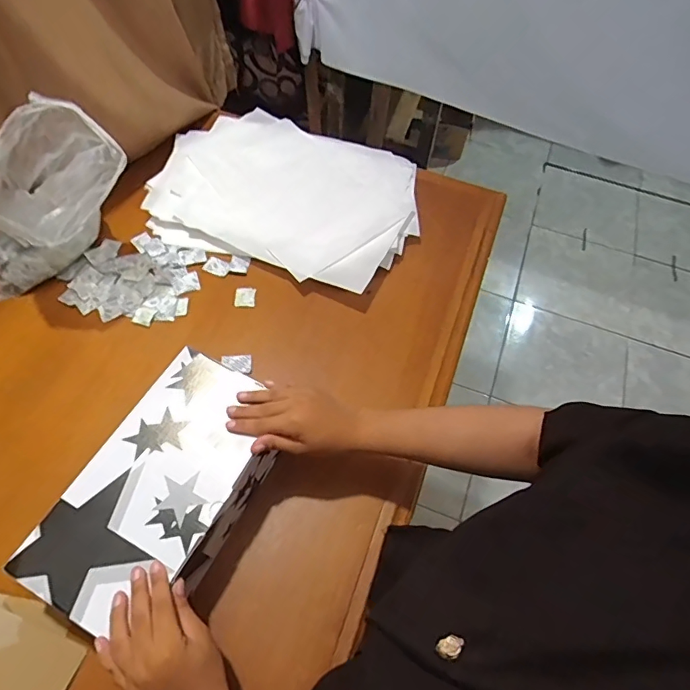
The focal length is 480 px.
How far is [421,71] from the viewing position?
1.037 metres

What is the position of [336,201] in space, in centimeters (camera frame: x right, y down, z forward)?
(-1.5, -23.8, 79.7)

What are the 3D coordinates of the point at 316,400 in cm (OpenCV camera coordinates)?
(-3.1, 6.1, 52.7)

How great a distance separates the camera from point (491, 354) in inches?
59.33

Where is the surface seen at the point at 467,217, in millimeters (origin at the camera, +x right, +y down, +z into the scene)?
(212, -221, 829)

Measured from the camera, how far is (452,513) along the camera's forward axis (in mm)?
1266

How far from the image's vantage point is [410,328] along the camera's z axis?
73.3 cm

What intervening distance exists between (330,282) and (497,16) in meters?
0.520

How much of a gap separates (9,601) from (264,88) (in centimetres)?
176.6

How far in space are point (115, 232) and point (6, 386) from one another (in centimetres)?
28.4

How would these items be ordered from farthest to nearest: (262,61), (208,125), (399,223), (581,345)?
1. (262,61)
2. (581,345)
3. (208,125)
4. (399,223)

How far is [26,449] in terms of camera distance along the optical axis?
60.5cm

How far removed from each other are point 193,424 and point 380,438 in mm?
206

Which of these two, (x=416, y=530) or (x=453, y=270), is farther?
(x=453, y=270)

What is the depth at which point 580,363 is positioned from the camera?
1.470 meters

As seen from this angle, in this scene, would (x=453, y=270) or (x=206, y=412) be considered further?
(x=453, y=270)

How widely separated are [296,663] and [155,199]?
2.237 feet

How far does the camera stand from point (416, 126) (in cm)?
161.0

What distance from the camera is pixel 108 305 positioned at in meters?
0.705

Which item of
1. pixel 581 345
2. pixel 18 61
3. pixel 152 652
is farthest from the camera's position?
pixel 581 345

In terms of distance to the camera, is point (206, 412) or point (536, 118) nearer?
point (206, 412)

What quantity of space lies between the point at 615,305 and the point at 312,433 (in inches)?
54.61

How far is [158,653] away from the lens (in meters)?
0.407
